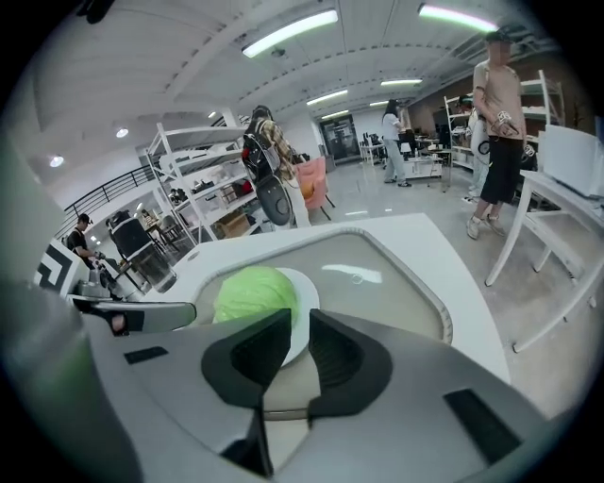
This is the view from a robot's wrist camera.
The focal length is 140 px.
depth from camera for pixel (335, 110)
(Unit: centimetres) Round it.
426
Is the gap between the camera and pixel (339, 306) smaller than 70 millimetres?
no
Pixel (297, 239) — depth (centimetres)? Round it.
32
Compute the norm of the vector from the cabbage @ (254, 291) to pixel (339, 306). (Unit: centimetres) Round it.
10
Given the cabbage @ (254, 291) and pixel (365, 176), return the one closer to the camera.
cabbage @ (254, 291)
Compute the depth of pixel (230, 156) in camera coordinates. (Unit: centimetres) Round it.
210
